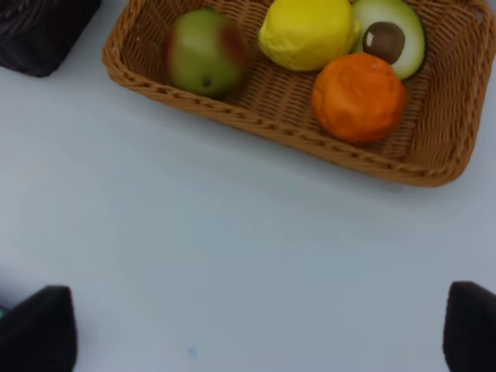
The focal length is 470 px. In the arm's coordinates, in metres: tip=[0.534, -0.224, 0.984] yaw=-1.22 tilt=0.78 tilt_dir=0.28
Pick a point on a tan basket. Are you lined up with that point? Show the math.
Tan basket: pixel (428, 151)
Spot straight below the gripper: (229, 355)
Offset right in the image ~ 0.157 m
Offset up in the image ~ 0.152 m
Image right, in the arm's axes = (cos(yaw), sin(yaw)) = (cos(-1.22), sin(-1.22)) = (0.344, -0.939)
Image up, in the arm's axes = (-sin(yaw), cos(yaw)) = (0.939, 0.344)
Move = offset right * image right + offset up * image up = 0.157 * (0.344, -0.939) + 0.152 * (0.939, 0.344) = (0.197, -0.095) m
Goal = tip + move = (0.534, -0.224) + (0.197, -0.095) = (0.731, -0.319) m
Length of the move = sqrt(0.197**2 + (-0.095)**2) = 0.219 m
Lined up (within 0.02 m)? 0.219 >= 0.02, so no
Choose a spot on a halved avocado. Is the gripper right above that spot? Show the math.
Halved avocado: pixel (391, 34)
Spot straight below the gripper: (229, 355)
Offset right in the image ~ 0.130 m
Offset up in the image ~ 0.248 m
Image right, in the arm's axes = (cos(yaw), sin(yaw)) = (cos(-1.22), sin(-1.22)) = (0.344, -0.939)
Image up, in the arm's axes = (-sin(yaw), cos(yaw)) = (0.939, 0.344)
Move = offset right * image right + offset up * image up = 0.130 * (0.344, -0.939) + 0.248 * (0.939, 0.344) = (0.278, -0.037) m
Goal = tip + move = (0.534, -0.224) + (0.278, -0.037) = (0.812, -0.261) m
Length of the move = sqrt(0.278**2 + (-0.037)**2) = 0.280 m
Lined up (within 0.02 m)? 0.280 >= 0.02, so no
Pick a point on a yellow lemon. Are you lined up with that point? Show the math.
Yellow lemon: pixel (304, 34)
Spot straight below the gripper: (229, 355)
Offset right in the image ~ 0.057 m
Offset up in the image ~ 0.243 m
Image right, in the arm's axes = (cos(yaw), sin(yaw)) = (cos(-1.22), sin(-1.22)) = (0.344, -0.939)
Image up, in the arm's axes = (-sin(yaw), cos(yaw)) = (0.939, 0.344)
Move = offset right * image right + offset up * image up = 0.057 * (0.344, -0.939) + 0.243 * (0.939, 0.344) = (0.248, 0.030) m
Goal = tip + move = (0.534, -0.224) + (0.248, 0.030) = (0.782, -0.194) m
Length of the move = sqrt(0.248**2 + 0.030**2) = 0.250 m
Lined up (within 0.02 m)? 0.250 >= 0.02, so no
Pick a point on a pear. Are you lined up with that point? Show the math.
Pear: pixel (205, 48)
Spot straight below the gripper: (229, 355)
Offset right in the image ~ -0.022 m
Offset up in the image ~ 0.219 m
Image right, in the arm's axes = (cos(yaw), sin(yaw)) = (cos(-1.22), sin(-1.22)) = (0.344, -0.939)
Image up, in the arm's axes = (-sin(yaw), cos(yaw)) = (0.939, 0.344)
Move = offset right * image right + offset up * image up = -0.022 * (0.344, -0.939) + 0.219 * (0.939, 0.344) = (0.198, 0.096) m
Goal = tip + move = (0.534, -0.224) + (0.198, 0.096) = (0.732, -0.128) m
Length of the move = sqrt(0.198**2 + 0.096**2) = 0.220 m
Lined up (within 0.02 m)? 0.220 >= 0.02, so no
